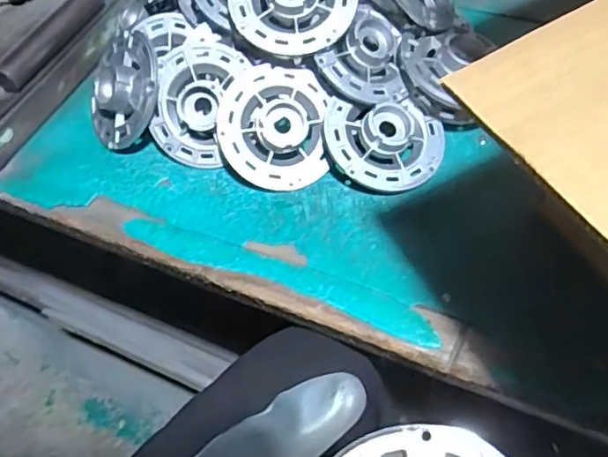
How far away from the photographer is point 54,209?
1.790ft

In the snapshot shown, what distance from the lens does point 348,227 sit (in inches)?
19.81

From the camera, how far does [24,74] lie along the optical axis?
575mm

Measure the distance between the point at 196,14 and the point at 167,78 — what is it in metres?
0.08

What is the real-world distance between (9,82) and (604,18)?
20.32 inches

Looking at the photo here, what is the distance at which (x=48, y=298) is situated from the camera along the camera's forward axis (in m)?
1.04

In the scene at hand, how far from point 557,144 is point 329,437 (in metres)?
0.16

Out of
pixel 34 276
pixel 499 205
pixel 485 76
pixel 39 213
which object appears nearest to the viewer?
pixel 485 76

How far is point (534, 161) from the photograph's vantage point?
25.5 centimetres

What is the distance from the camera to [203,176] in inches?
21.50

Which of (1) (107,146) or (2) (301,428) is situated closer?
(2) (301,428)

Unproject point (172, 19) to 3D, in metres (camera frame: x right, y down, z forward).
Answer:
(-0.130, -0.205, 0.576)

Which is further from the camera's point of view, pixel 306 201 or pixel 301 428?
pixel 306 201

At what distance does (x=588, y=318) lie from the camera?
421 millimetres

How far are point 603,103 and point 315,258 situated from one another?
0.865 ft

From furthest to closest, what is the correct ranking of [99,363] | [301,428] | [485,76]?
[99,363] → [485,76] → [301,428]

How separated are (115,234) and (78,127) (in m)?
0.14

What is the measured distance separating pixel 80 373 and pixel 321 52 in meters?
0.95

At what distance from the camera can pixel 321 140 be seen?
528mm

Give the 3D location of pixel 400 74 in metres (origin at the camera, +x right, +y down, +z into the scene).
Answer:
(0.088, -0.141, 0.537)

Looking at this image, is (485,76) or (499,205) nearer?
(485,76)

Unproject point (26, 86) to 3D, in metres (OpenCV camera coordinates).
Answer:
(-0.273, -0.140, 0.577)

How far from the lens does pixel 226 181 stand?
1.772 feet
